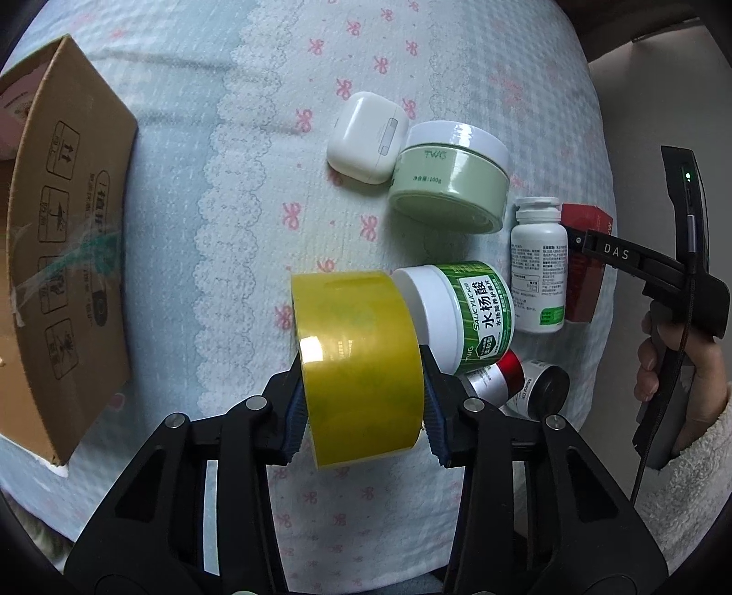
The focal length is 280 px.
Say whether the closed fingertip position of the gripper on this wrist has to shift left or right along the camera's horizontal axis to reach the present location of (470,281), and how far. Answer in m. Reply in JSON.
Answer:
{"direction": "right", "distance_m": 0.056}

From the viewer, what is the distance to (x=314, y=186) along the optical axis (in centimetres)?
16.0

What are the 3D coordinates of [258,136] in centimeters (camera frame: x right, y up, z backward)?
(-6.5, 8.7, -14.5)

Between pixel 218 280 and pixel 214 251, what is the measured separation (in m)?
0.017

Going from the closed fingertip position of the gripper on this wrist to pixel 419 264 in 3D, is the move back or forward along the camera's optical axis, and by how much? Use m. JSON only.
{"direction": "forward", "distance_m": 0.057}

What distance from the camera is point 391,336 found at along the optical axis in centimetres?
9.3

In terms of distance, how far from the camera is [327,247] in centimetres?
16.7

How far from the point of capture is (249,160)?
0.478 ft

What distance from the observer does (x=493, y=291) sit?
14.1 centimetres

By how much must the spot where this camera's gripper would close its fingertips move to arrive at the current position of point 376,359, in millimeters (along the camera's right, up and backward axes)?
(4, 9, 42)

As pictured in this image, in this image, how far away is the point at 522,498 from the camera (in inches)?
10.59

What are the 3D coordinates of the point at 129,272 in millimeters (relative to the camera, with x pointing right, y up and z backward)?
(-145, 5, -128)

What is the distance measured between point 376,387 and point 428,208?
0.103 meters

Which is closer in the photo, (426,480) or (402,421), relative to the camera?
(402,421)

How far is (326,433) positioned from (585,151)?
1.300 feet

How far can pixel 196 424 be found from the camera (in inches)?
2.58

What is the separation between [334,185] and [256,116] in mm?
67

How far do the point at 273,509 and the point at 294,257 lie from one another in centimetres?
20.6

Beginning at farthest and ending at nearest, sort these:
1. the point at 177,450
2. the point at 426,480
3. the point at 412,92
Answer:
1. the point at 426,480
2. the point at 412,92
3. the point at 177,450

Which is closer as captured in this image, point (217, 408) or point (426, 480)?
point (217, 408)

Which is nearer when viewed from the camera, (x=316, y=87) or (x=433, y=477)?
(x=316, y=87)

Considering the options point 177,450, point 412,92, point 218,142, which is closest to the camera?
point 177,450

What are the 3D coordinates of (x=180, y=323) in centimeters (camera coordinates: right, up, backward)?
(-11.2, -2.6, -14.2)

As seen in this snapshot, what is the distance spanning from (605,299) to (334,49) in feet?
1.405

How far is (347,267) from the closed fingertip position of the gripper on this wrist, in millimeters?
61

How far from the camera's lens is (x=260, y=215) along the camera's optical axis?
152mm

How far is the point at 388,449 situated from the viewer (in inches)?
3.69
